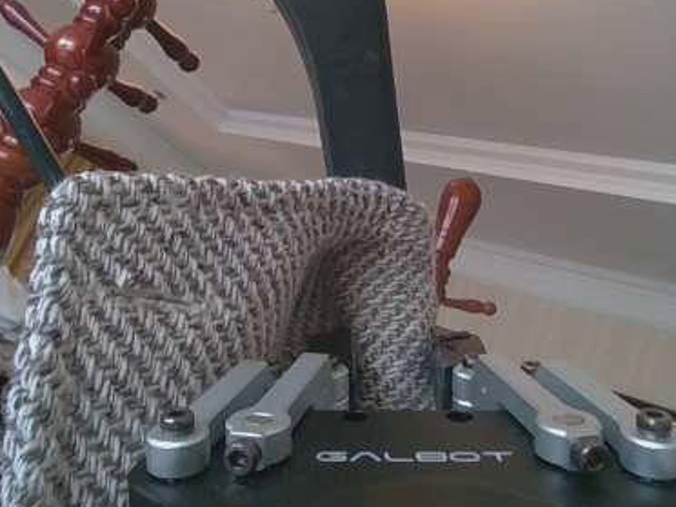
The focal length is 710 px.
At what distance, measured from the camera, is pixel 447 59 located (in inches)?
108.05

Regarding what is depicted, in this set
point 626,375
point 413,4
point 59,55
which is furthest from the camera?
point 626,375

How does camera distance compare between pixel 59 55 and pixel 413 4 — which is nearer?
pixel 59 55

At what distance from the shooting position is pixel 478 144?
3.32 meters

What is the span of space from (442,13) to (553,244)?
5.559 feet

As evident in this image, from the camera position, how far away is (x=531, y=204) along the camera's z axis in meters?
3.40

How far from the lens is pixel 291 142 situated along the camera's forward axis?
4038mm

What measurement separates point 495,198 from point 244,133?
1594 millimetres

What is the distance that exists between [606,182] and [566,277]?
1090 millimetres

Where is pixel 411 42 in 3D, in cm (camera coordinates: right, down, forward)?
(29.3, -83.8, 275.5)

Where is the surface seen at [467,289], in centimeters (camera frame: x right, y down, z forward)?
(76.0, 20.6, 417.7)

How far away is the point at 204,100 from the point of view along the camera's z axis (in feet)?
13.98

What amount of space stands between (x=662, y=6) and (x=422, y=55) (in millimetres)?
1026

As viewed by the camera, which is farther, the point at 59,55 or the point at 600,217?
the point at 600,217

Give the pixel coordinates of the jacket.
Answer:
[218, 308]

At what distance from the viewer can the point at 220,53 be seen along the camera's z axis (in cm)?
364.1

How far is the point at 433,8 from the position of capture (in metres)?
2.47

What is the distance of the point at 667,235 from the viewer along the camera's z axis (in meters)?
3.06
